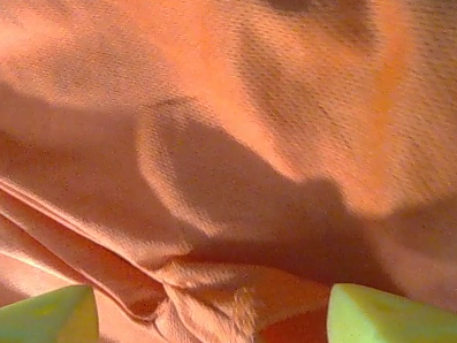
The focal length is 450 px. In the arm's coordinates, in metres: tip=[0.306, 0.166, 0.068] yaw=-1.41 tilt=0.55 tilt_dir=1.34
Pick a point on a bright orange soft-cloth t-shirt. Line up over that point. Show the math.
Bright orange soft-cloth t-shirt: at (210, 112)
Spot straight below the gripper: (282, 229)
Gap right in the picture ≈ -0.028 m
Gap up in the picture ≈ 0.030 m
Picture right, in the arm's axes = (cos(yaw), sin(yaw)) = (cos(-1.41), sin(-1.41)) = (0.160, -0.987)
Picture up, in the arm's axes = (-sin(yaw), cos(yaw)) = (0.987, 0.160)
Move = gap right * picture right + gap up * picture up = -0.028 * (0.160, -0.987) + 0.030 * (0.987, 0.160) = (0.025, 0.032) m
New position = tip + move = (0.306, 0.166) + (0.025, 0.032) = (0.331, 0.198) m
Distance to move = sqrt(0.025^2 + 0.032^2) = 0.041 m
Lined up before the move (within 0.02 m)? 0.041 >= 0.02, so no
